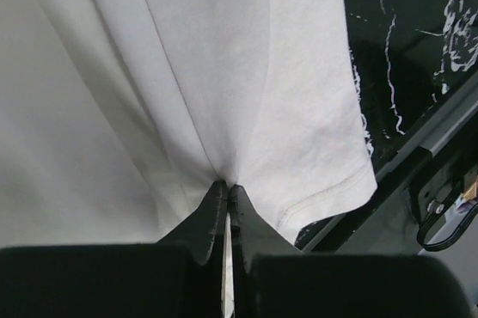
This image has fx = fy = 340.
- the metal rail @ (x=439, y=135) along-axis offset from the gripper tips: 4.1 inches
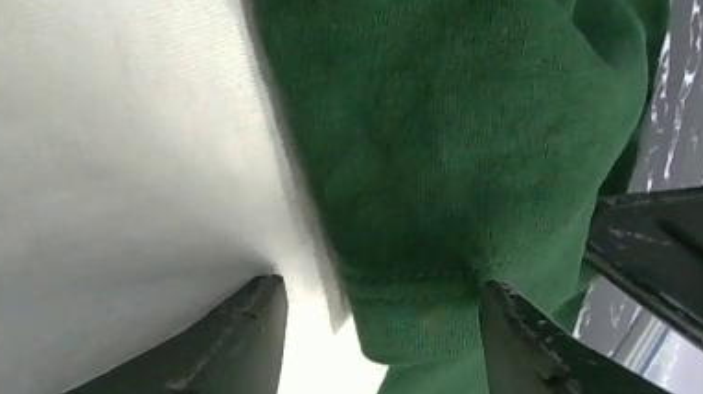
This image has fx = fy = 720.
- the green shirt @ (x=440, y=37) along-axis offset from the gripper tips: 1.1 inches
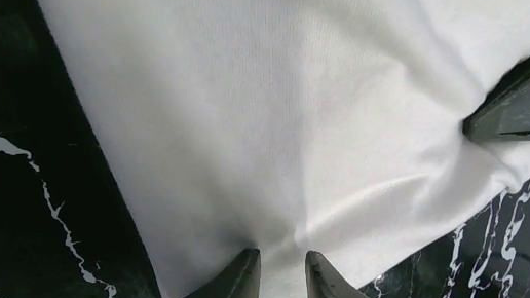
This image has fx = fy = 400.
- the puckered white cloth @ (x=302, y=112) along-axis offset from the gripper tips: 1.2 inches
